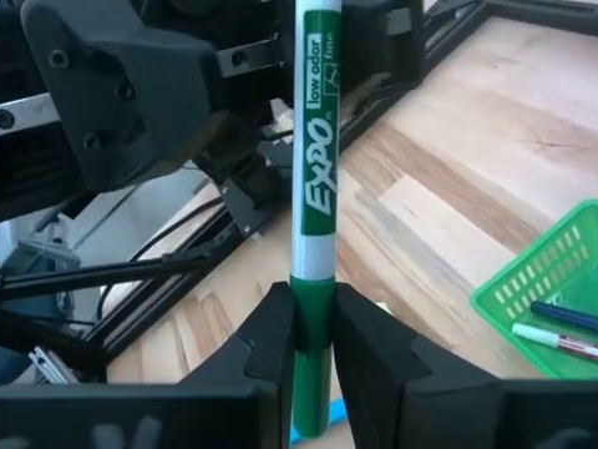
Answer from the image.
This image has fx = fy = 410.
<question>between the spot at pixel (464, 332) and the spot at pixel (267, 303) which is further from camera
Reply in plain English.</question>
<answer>the spot at pixel (464, 332)</answer>
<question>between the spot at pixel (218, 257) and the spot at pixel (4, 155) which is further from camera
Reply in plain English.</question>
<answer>the spot at pixel (218, 257)</answer>
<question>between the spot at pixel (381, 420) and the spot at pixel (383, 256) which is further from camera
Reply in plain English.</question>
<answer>the spot at pixel (383, 256)</answer>
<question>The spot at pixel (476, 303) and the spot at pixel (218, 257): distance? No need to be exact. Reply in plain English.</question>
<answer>Around 35 cm, point to point.</answer>
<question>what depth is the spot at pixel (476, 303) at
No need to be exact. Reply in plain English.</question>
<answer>Maybe 30 cm.</answer>
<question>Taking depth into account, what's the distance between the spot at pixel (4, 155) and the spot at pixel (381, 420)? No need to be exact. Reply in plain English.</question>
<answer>Around 14 cm, point to point.</answer>
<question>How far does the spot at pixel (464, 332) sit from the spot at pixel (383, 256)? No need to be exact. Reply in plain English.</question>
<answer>~11 cm</answer>
